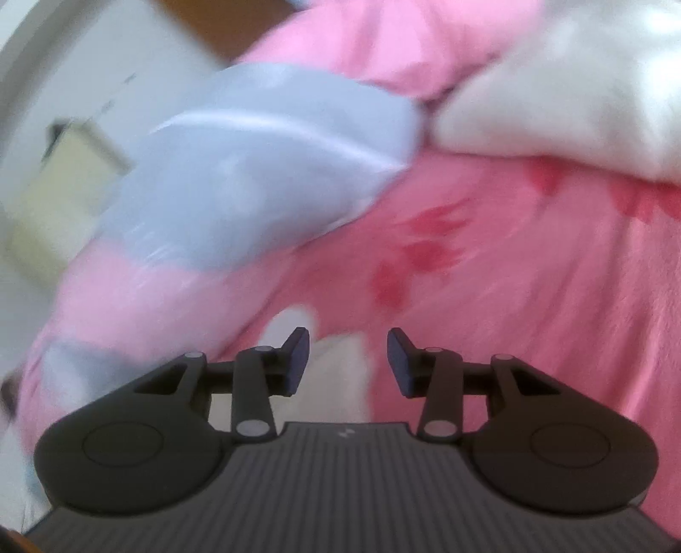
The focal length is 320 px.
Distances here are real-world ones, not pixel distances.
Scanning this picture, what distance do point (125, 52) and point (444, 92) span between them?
2.417 metres

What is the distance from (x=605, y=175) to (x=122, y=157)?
2.371 meters

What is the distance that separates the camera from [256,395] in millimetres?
70

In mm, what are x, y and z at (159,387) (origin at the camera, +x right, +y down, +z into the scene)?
(-51, 33, 71)

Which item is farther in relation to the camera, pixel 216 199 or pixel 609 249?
pixel 216 199

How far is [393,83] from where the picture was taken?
261 millimetres

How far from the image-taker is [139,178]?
0.241 m

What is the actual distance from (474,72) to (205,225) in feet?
1.095

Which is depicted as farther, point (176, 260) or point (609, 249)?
point (176, 260)

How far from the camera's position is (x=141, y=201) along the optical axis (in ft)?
0.792

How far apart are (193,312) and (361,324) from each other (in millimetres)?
171

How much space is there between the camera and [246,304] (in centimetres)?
33.5

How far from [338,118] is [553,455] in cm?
27.1

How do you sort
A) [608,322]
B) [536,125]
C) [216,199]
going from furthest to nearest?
[216,199] > [536,125] > [608,322]

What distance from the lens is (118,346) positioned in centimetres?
28.1

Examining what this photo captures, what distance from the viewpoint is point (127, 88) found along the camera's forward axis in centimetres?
154.4

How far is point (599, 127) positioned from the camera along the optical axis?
0.472ft

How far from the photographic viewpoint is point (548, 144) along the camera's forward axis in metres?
0.191

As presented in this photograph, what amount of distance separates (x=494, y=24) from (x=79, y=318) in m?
0.600

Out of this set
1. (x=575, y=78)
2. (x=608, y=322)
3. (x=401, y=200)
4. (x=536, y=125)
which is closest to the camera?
(x=608, y=322)

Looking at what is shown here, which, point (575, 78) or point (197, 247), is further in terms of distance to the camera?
point (197, 247)

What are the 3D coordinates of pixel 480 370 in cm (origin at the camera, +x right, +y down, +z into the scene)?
(3.8, 2.9, 8.2)

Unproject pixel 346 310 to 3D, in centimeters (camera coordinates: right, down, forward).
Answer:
(-0.1, 3.7, 26.9)
